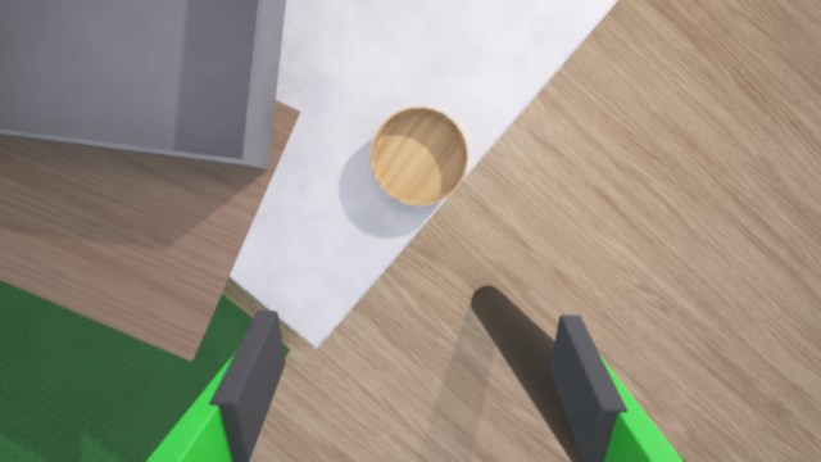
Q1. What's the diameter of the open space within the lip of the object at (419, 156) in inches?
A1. 3.0

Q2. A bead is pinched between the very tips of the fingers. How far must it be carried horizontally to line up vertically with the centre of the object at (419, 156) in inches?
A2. 3.3

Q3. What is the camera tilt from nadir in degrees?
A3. 4

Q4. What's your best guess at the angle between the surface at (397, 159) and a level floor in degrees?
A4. 0

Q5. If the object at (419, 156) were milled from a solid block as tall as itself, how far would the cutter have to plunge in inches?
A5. 0.8

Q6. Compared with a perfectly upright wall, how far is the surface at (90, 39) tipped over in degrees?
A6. 90

